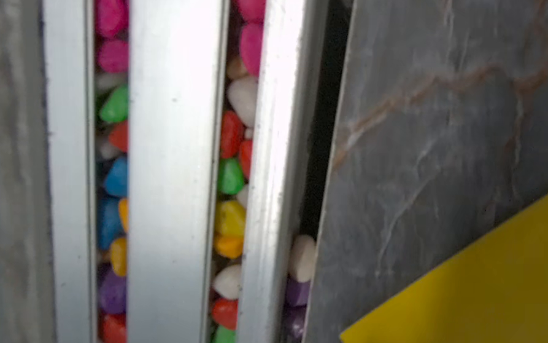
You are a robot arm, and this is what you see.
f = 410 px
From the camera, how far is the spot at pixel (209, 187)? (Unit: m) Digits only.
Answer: 0.11
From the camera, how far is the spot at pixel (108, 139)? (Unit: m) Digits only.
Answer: 0.12
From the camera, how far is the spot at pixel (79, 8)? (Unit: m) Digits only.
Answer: 0.11
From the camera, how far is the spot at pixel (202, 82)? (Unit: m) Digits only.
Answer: 0.10
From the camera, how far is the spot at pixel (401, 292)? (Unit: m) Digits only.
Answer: 0.10
